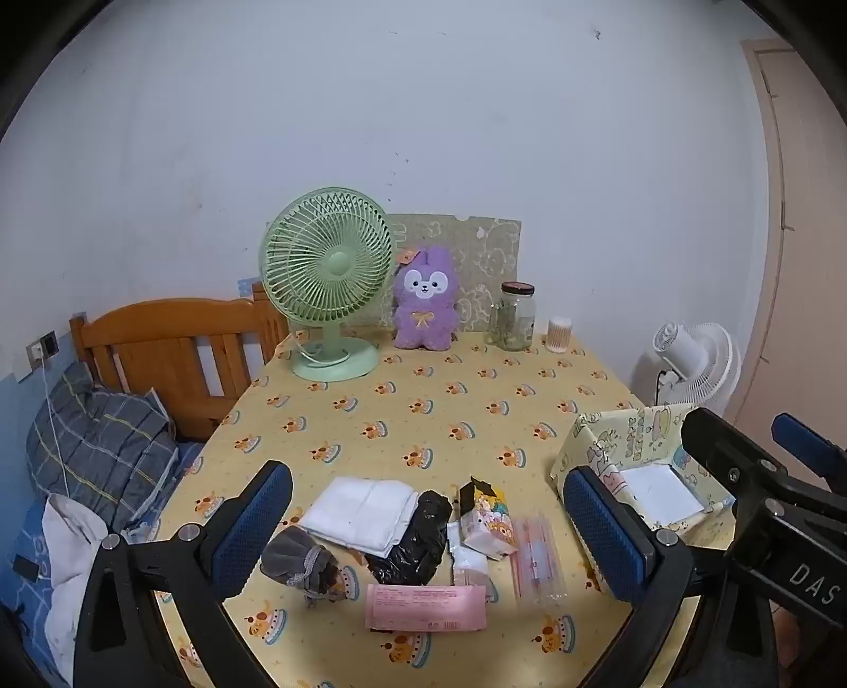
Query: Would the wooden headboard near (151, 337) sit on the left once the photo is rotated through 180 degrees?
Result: No.
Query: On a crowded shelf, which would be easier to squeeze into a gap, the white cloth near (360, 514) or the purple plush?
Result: The white cloth.
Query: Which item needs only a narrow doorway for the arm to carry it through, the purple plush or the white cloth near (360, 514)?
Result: The white cloth.
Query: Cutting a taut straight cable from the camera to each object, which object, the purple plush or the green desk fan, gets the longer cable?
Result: The purple plush.
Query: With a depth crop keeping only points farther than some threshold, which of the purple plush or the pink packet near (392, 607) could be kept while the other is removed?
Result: The purple plush.
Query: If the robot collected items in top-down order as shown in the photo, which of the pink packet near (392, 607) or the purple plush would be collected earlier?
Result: The purple plush.
